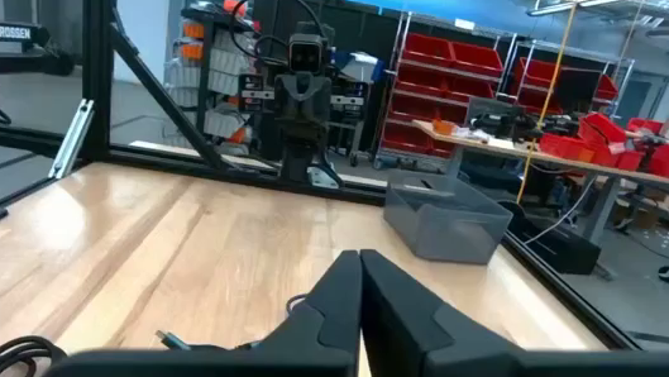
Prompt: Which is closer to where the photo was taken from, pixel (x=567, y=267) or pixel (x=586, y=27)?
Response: pixel (x=567, y=267)

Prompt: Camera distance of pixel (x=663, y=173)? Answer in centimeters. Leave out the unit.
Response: 257

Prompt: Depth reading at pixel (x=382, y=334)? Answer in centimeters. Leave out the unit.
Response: 8

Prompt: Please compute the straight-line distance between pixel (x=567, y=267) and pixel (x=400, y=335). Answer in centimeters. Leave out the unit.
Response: 313

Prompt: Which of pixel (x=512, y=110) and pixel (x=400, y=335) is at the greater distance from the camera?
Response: pixel (x=512, y=110)

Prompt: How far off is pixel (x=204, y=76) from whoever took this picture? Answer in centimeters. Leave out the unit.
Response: 245

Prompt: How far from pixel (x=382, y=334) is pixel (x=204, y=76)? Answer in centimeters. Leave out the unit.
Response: 260

